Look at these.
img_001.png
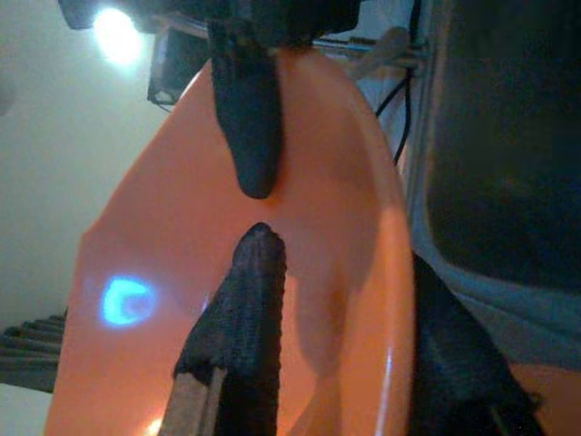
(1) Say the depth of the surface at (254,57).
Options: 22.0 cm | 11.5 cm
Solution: 11.5 cm
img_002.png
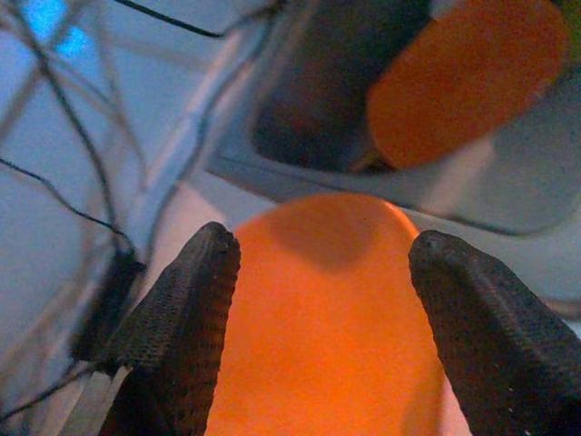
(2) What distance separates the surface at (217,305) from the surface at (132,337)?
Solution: 2.4 cm
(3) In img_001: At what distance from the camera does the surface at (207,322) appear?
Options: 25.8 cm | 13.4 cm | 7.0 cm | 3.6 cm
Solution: 7.0 cm
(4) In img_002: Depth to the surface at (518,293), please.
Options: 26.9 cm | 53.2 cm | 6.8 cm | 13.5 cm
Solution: 6.8 cm
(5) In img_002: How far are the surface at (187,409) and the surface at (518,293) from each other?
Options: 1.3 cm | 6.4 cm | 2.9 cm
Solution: 6.4 cm
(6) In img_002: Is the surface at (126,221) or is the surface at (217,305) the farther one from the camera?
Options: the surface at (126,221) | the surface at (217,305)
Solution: the surface at (126,221)
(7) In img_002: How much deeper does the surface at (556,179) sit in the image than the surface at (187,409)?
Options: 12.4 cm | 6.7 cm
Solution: 6.7 cm
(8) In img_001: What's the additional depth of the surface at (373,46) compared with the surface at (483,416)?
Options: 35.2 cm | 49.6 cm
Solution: 35.2 cm
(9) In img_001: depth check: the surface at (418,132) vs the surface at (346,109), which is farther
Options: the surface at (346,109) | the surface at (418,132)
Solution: the surface at (418,132)
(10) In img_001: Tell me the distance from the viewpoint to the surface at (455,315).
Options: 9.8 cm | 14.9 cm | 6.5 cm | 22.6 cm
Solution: 6.5 cm
